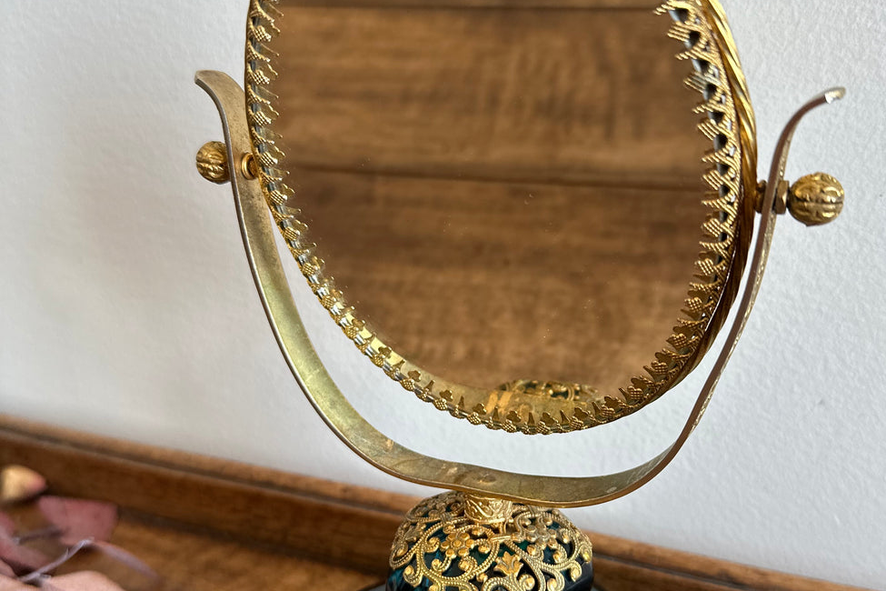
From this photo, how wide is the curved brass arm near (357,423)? 0.156m.
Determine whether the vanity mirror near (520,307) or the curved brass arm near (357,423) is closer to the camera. The vanity mirror.
